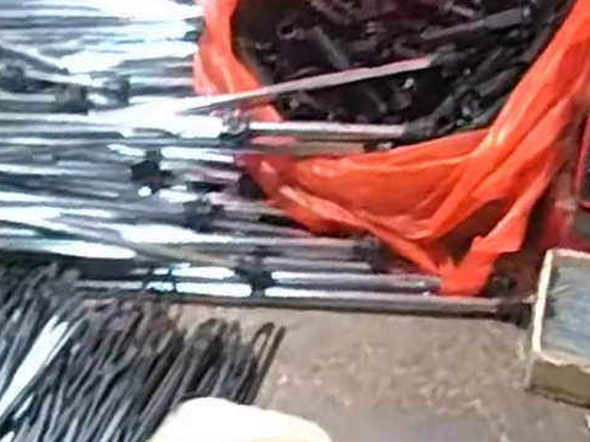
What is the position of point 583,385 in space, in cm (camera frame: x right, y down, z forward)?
(16.2, 9.2, 48.9)

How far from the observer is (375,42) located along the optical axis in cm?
58.7

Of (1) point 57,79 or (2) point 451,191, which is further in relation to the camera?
(1) point 57,79

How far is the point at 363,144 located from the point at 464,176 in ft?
0.216

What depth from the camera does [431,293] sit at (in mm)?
562

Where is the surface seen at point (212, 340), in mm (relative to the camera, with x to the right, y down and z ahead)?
(-49, 71, 535)

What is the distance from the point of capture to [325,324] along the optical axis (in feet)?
1.833

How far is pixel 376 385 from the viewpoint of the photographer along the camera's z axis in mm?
521

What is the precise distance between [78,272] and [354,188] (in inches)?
6.72

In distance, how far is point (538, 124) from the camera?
52.8 centimetres

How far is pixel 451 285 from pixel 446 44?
0.509ft

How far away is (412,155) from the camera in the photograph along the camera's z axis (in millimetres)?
538

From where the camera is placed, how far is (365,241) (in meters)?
0.570

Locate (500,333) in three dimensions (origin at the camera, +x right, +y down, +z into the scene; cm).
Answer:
(12.8, 7.0, 55.0)

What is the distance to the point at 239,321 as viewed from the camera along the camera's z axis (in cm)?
56.3

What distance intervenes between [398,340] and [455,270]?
0.062 metres

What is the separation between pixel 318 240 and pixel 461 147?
11.4cm

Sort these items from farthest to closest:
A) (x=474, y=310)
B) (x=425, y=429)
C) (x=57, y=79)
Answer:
(x=57, y=79) > (x=474, y=310) > (x=425, y=429)

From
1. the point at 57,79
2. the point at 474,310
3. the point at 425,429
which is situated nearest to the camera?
the point at 425,429

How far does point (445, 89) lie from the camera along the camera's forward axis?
1.895ft

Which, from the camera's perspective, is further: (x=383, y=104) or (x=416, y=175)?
(x=383, y=104)

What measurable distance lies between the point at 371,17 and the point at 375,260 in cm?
16.2
